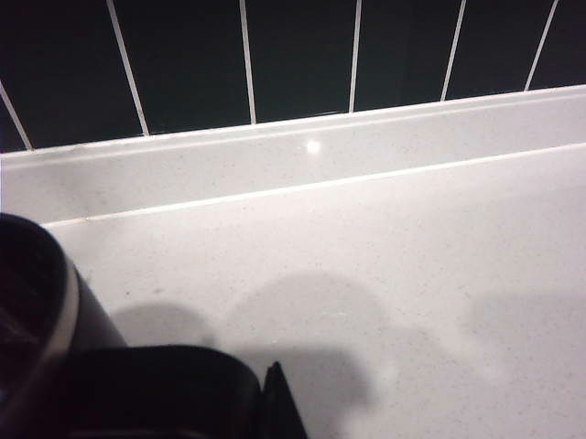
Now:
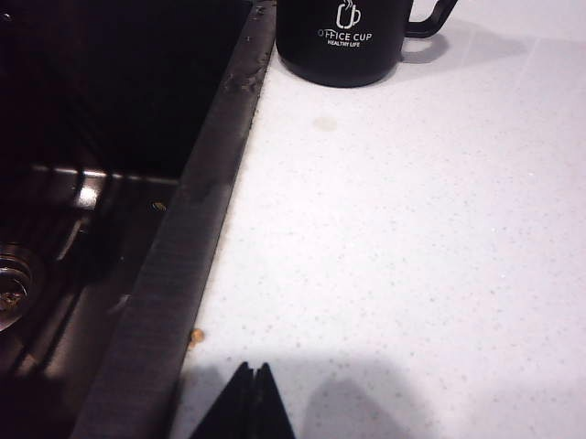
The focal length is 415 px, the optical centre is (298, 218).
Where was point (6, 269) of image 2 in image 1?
out of view
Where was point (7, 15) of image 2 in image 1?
out of view
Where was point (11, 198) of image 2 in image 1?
out of view
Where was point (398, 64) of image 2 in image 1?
out of view
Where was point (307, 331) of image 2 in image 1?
out of view
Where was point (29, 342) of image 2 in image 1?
out of view
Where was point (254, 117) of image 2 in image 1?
out of view
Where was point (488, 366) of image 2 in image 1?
out of view
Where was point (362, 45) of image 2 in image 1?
out of view
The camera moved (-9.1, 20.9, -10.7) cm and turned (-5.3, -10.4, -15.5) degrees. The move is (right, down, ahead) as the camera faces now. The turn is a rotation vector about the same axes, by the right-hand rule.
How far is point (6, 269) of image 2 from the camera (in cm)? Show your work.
In image 1: out of view, so can't triangulate
Depth by eye ≈ 38.8 cm
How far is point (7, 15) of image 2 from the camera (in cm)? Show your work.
In image 1: out of view, so can't triangulate
Depth by eye ≈ 36.3 cm
